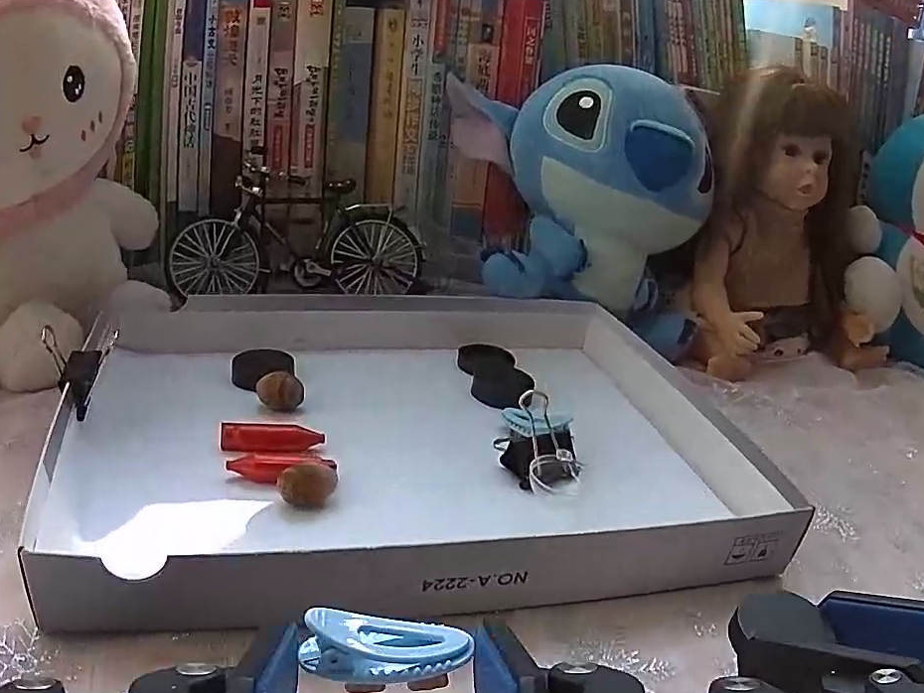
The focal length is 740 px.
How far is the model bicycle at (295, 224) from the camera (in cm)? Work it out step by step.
Physical size ≈ 15.3 cm
Edges: (186, 225), (405, 223)
Size in pixels = √((405 - 186)² + (225 - 223)²) = 219 px
Distance = focal length · physical size / size in pixels = 740 · 15.3 / 219 = 51.7 cm
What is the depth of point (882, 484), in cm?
36.4
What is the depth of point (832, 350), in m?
0.514
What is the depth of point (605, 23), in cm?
51.8
